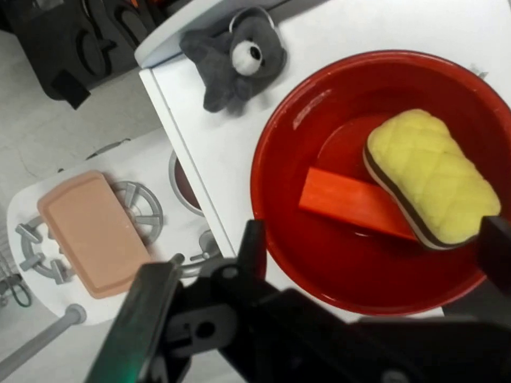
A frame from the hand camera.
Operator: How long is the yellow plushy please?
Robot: About 8.4 centimetres, I think.
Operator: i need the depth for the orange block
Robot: Close to 26.3 centimetres.
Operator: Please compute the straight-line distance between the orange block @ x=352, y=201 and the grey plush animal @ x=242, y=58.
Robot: Estimated: 11.5 centimetres.
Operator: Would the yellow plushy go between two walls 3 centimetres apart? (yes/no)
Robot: no
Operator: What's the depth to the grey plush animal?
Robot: Estimated at 23.3 centimetres.
